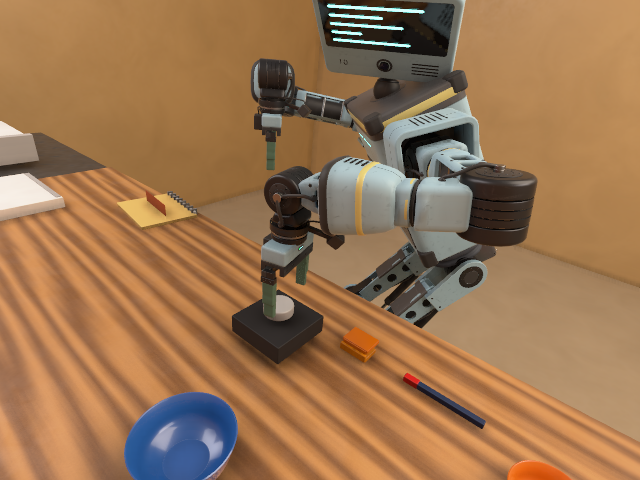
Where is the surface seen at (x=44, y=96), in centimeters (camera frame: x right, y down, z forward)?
(-154.0, -80.2, 210.6)

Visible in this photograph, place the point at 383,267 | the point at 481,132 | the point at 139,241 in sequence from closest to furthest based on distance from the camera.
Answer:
the point at 139,241, the point at 383,267, the point at 481,132

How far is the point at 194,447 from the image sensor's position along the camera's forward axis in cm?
55.1

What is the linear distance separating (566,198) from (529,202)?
2.694 meters

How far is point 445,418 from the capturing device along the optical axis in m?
0.639

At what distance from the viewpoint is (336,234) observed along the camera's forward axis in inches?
22.51

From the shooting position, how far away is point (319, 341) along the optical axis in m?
0.780

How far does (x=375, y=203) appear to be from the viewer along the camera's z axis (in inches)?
20.46

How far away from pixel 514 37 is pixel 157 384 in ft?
9.951

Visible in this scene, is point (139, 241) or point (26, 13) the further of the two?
point (26, 13)

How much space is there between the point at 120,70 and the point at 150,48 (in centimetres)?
25.2

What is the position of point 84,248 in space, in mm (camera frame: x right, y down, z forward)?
(-642, 23, 1027)

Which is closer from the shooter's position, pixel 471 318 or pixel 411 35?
pixel 411 35

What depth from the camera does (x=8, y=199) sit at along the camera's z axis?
46.50 inches

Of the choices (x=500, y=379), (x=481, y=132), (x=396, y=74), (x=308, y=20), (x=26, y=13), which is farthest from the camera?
(x=308, y=20)

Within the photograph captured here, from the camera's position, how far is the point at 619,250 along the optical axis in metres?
2.599

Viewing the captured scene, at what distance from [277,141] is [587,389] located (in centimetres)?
299.4

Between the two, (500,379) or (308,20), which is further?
(308,20)

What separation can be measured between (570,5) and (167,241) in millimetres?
2809

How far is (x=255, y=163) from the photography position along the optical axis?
138.11 inches

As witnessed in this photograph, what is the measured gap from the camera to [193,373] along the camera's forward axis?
67.9cm

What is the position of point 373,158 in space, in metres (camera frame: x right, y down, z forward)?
(0.152, -0.231, 1.067)

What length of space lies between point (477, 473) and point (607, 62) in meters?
2.774
